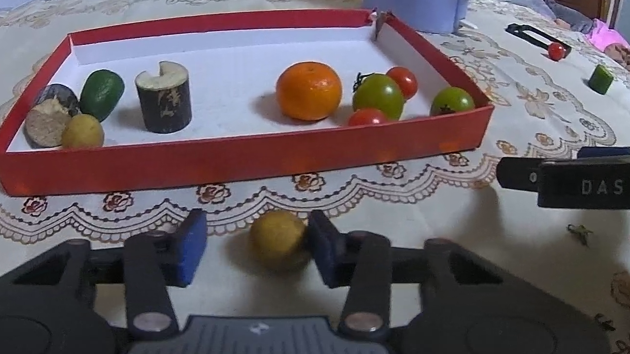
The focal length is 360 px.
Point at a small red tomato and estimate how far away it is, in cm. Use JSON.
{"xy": [407, 81], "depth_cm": 25.1}
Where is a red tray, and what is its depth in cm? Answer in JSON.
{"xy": [250, 142], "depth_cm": 17.5}
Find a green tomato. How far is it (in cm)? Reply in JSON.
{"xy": [378, 91], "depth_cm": 22.1}
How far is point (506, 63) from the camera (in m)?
0.348
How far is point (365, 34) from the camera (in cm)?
35.3
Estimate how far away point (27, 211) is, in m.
0.167
